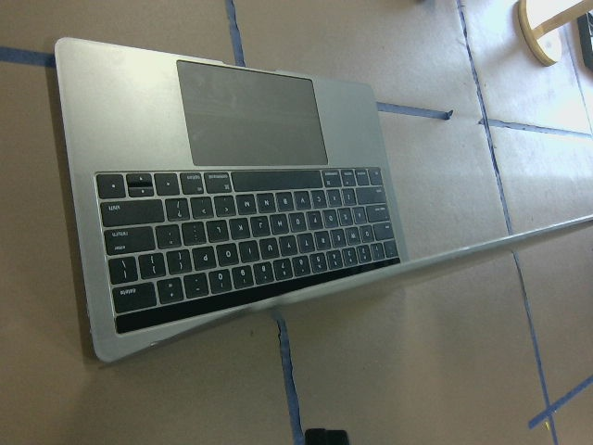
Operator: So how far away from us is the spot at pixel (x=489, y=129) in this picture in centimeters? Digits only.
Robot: 62.0
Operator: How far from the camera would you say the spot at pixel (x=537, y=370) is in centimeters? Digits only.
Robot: 57.3
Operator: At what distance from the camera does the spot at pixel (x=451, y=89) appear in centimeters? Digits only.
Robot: 58.0
